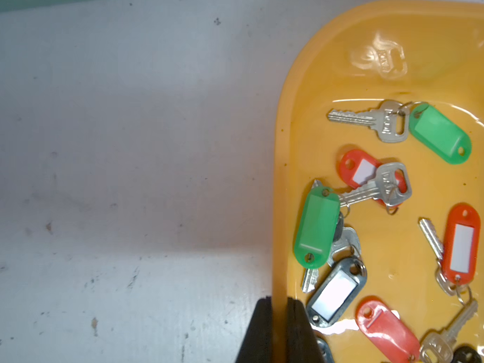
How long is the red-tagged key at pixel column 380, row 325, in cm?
Roughly 5.1 cm.
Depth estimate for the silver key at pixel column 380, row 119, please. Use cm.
Roughly 15.7 cm.
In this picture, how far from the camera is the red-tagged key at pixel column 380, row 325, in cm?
Roughly 15.5 cm.
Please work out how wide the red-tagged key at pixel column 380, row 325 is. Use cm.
Roughly 2.2 cm.
